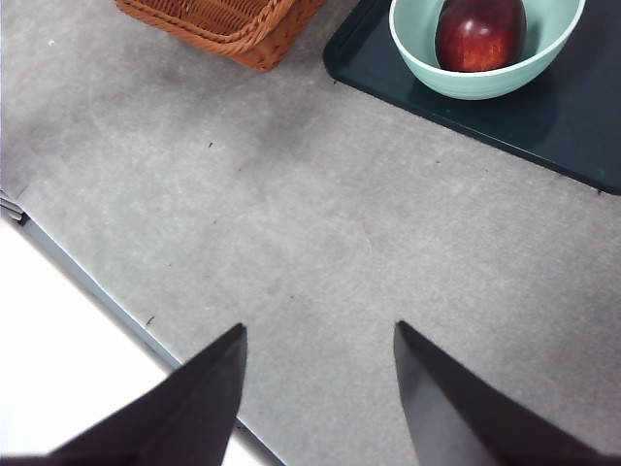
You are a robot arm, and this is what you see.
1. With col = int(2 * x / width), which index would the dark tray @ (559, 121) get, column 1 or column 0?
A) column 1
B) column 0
A
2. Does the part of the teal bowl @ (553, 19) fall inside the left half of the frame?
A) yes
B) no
B
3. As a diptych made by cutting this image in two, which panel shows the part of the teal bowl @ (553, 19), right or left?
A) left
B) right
B
